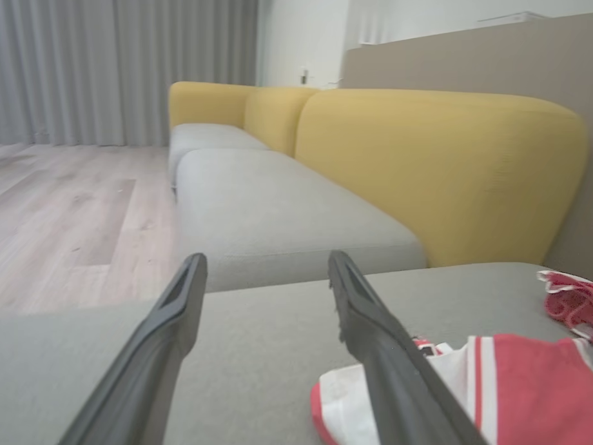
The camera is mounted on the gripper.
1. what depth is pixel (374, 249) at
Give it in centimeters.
73.7
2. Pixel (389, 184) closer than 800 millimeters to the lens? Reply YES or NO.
NO
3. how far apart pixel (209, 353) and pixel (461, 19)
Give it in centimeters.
169.8
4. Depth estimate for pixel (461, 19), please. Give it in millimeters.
1422
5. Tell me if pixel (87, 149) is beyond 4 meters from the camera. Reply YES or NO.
NO
